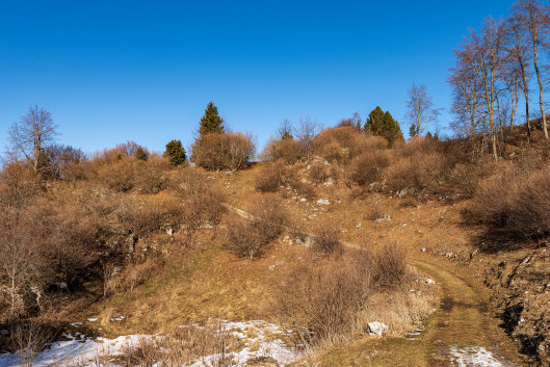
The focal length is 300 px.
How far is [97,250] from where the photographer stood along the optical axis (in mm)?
22912

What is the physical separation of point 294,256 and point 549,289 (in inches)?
606

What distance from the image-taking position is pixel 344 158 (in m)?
39.0

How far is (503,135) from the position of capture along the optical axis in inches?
1235

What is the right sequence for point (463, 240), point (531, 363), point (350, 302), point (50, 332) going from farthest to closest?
1. point (463, 240)
2. point (50, 332)
3. point (350, 302)
4. point (531, 363)

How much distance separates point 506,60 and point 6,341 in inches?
1424

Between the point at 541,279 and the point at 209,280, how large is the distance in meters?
18.2

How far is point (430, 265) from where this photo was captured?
55.1 feet

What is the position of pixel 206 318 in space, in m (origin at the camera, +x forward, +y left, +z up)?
(15.45, 3.58, -7.09)

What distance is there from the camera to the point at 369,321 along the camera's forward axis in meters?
9.91

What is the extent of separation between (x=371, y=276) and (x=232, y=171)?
104 ft

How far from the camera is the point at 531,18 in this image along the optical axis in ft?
71.0

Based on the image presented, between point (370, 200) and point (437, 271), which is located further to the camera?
point (370, 200)

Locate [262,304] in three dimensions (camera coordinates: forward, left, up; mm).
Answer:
(16487, 682, -6779)

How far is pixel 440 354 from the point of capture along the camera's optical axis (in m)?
7.42

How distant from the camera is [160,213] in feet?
91.1

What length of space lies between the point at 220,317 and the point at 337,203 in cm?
1893

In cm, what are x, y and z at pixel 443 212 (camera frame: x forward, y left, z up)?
(2245, -1304, -226)

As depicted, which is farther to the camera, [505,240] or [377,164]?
[377,164]

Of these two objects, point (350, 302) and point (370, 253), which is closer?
point (350, 302)

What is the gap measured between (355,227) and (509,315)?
17148 mm

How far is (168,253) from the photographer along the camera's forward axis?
80.4 feet

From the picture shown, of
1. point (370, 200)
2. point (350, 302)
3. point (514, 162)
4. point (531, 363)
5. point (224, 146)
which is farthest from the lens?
point (224, 146)
